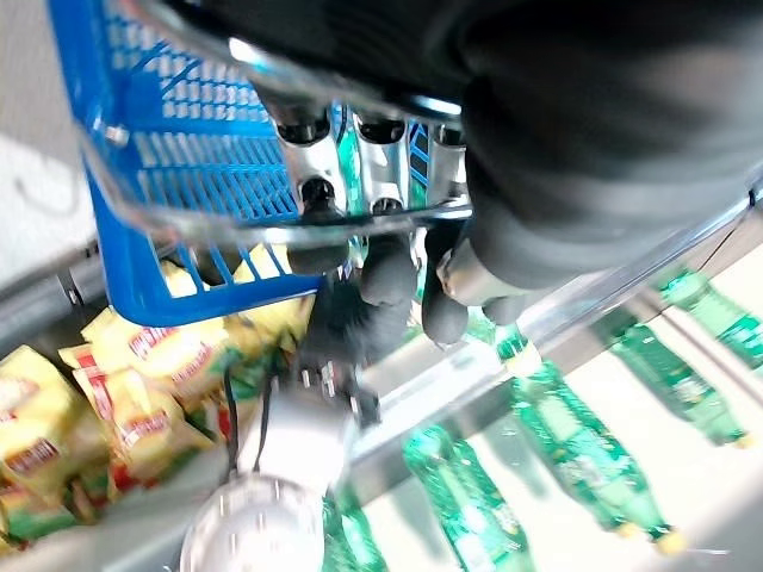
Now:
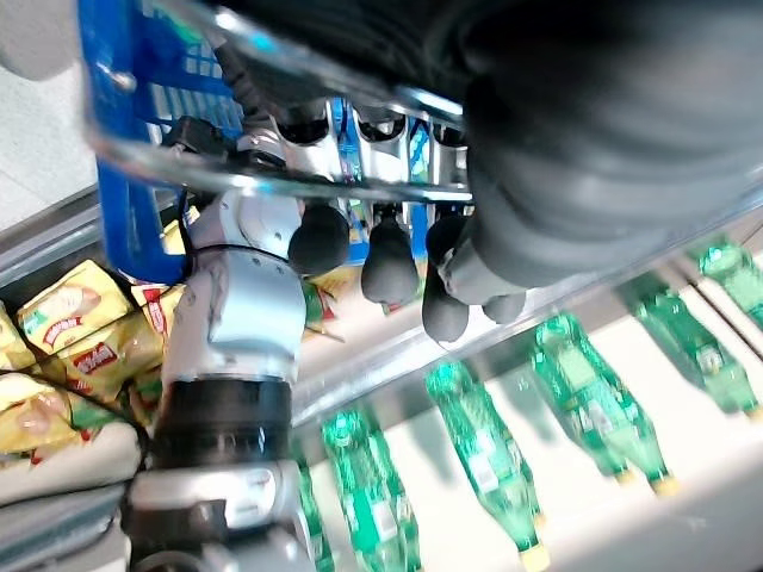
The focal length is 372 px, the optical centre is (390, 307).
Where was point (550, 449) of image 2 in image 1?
[543, 504]
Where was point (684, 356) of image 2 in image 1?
[663, 386]
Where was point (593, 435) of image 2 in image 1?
[585, 485]
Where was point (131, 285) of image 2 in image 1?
[75, 370]
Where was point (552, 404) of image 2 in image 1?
[540, 453]
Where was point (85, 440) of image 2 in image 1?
[21, 549]
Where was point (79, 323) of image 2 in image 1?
[13, 417]
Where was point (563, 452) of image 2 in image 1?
[557, 505]
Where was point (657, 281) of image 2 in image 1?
[627, 314]
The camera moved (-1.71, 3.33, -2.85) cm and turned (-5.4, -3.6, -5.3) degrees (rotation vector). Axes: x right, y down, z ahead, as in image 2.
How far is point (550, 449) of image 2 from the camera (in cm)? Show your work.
Same point in image 1: (543, 504)
Lens distortion: small
Corrected for the turn = (543, 504) rotated by (5.4, 3.6, 5.3) degrees = (546, 479)
Shift in y = 479 - 449 = 30 px
Pixels from centre = 479 - 307 = 172 px
Depth = (focal length * move down - pixels from centre * move ahead) / shift = (372 * 3.33 - 172 * (-2.85)) / 30 = (1238.76 - (-490.2)) / 30 = 1728.96 / 30 = 57.6 cm
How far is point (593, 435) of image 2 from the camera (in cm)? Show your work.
Same point in image 1: (585, 485)
Lens distortion: small
Corrected for the turn = (585, 485) rotated by (5.4, 3.6, 5.3) degrees = (591, 467)
Shift in y = 467 - 435 = 32 px
Pixels from centre = 467 - 307 = 160 px
Depth = (focal length * move down - pixels from centre * move ahead) / shift = (372 * 3.33 - 160 * (-2.85)) / 32 = (1238.76 - (-456)) / 32 = 1694.76 / 32 = 53.0 cm
